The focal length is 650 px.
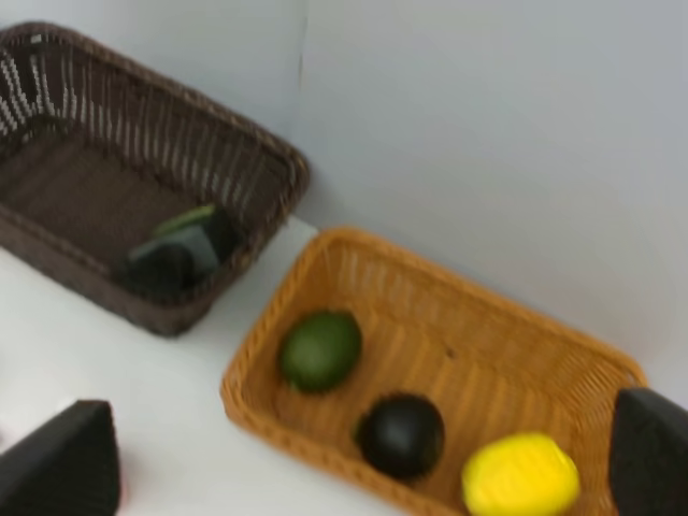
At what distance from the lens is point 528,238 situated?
19.42 inches

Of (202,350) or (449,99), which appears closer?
(449,99)

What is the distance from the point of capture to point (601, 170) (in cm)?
42.5

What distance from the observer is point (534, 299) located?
1.753 feet

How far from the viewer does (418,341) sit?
0.562 m

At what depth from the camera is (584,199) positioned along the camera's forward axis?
0.446m

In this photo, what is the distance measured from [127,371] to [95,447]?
1.404 feet

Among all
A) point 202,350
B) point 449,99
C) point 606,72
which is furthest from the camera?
point 202,350

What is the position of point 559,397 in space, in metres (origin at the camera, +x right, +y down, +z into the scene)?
(0.183, 0.114, 0.552)

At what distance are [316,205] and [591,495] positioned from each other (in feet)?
1.063

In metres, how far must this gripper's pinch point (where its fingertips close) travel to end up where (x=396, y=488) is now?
0.334

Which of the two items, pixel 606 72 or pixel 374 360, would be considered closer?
pixel 606 72

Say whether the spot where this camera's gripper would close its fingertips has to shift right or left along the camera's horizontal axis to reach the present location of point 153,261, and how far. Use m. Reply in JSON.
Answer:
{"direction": "left", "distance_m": 0.137}

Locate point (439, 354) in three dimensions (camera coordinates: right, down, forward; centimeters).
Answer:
(8.3, 7.9, 55.8)

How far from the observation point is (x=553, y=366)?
0.540 meters

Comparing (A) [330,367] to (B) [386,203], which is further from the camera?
(B) [386,203]

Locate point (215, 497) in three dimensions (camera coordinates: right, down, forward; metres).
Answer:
(-0.092, 0.170, 0.472)

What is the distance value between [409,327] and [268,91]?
232 millimetres

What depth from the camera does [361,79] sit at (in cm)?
47.1

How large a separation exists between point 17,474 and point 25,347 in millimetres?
467

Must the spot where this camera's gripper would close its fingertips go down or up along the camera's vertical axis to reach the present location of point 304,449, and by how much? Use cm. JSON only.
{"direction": "down", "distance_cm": 9.3}

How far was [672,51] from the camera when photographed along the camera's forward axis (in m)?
0.354

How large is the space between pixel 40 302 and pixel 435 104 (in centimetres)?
35.1

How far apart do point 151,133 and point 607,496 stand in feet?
1.547

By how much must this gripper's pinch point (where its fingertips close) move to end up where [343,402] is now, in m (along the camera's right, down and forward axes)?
(-0.004, 0.081, 0.396)

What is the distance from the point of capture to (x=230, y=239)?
0.520 metres

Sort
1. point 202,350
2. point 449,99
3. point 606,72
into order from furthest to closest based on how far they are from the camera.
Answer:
point 202,350
point 449,99
point 606,72
